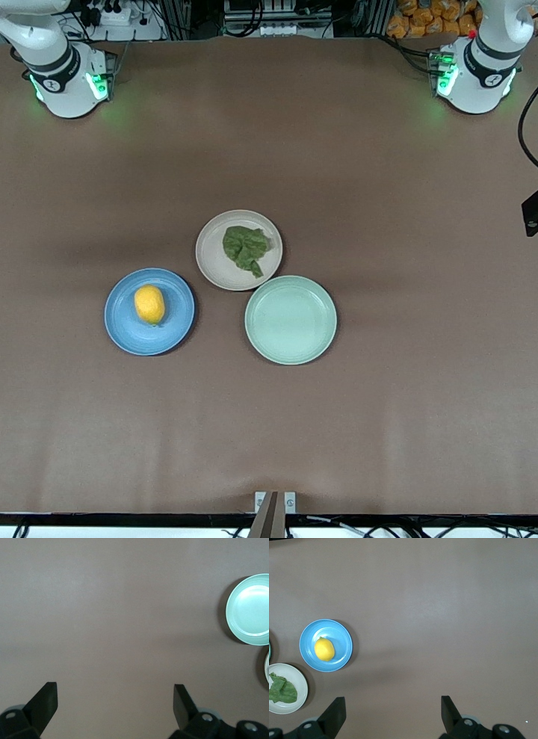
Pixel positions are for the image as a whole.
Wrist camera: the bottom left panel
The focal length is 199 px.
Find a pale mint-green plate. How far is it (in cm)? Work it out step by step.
Pixel: (259, 608)
Opposite edges: (257, 574), (257, 645)
Span in the image = 645 − 574 = 71 px
True span ≈ 19.9 cm
Depth = focal length × true span ÷ span in the image = 199 × 19.9 ÷ 71 = 55.8 cm
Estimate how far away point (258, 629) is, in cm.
56.3
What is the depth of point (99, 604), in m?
0.569
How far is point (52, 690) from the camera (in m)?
0.143
